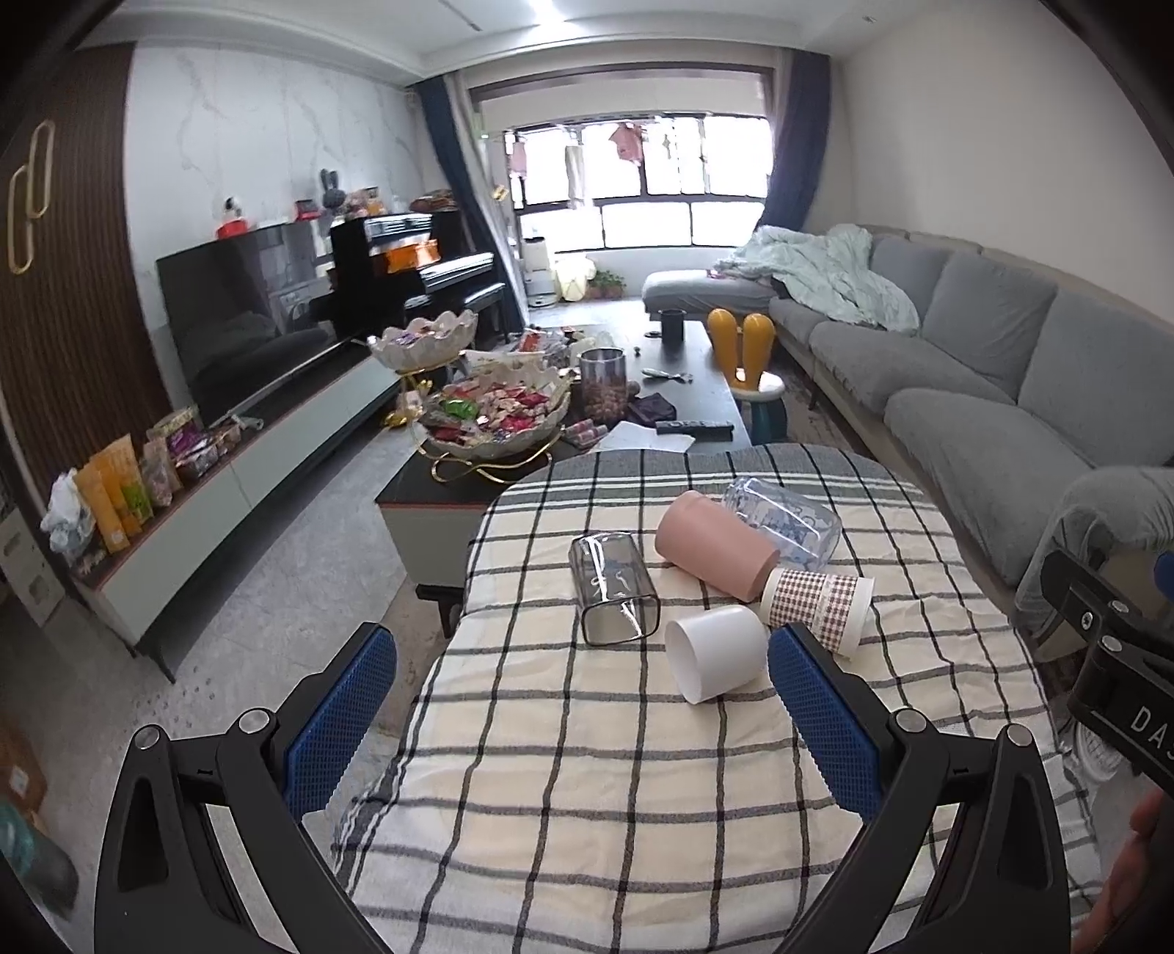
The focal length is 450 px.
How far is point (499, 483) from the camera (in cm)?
78.5
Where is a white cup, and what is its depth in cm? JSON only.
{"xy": [715, 652], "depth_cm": 29.7}
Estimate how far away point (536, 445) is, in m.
0.757
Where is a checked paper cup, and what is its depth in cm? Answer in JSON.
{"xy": [821, 605], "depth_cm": 32.2}
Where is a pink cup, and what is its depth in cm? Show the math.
Position in the image: (715, 541)
Endpoints: (699, 578), (735, 514)
Size in the image = sqrt((735 - 699)^2 + (578 - 514)^2) = 73 px
Physical size ≈ 6.9 cm
Distance = focal length * physical size / size in the image = 450 * 6.9 / 73 = 42.5 cm
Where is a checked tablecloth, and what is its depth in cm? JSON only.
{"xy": [587, 792], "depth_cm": 27.2}
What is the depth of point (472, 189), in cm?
277.8
